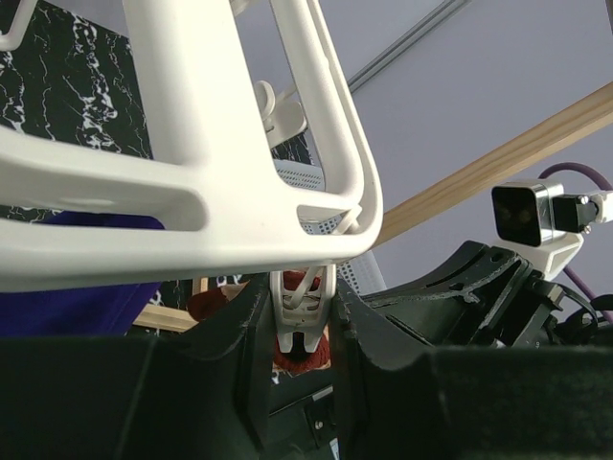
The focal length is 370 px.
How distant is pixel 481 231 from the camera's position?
33.68 inches

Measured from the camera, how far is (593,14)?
758 millimetres

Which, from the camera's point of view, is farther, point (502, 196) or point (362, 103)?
point (362, 103)

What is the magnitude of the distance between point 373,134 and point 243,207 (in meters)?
1.013

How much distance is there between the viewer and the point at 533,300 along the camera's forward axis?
0.722ft

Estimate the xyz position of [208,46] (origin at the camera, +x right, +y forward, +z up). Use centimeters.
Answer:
(-2.5, 9.2, 4.6)

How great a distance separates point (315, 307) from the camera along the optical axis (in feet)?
0.407

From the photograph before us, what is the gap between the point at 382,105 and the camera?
102.7 cm

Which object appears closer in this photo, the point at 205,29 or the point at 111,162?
the point at 111,162

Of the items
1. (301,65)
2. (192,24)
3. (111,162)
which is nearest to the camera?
(111,162)

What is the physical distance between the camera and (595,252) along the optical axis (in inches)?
28.70

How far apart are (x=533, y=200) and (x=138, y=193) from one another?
0.797ft

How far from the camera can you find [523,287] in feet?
0.742

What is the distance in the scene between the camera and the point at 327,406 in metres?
0.671

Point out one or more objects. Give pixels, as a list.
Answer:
- striped sock (308, 360)

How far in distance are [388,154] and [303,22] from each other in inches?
35.92

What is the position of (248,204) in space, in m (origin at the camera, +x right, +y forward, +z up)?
(-0.014, 0.086, 0.007)
